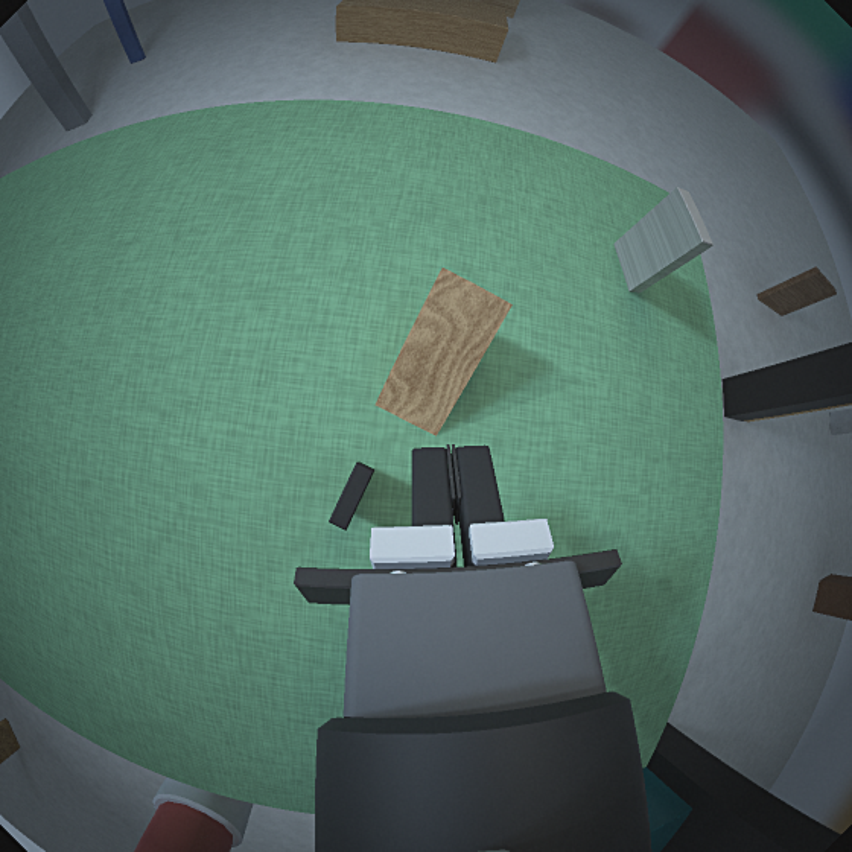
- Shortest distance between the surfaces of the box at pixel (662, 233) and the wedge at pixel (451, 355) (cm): 14 cm
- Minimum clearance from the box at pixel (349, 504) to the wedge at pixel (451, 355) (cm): 3 cm
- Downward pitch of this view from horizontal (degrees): 80°
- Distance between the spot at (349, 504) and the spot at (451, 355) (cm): 10 cm
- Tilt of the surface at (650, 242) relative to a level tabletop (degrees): 90°
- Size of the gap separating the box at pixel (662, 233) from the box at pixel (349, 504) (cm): 24 cm
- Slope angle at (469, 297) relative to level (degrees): 36°
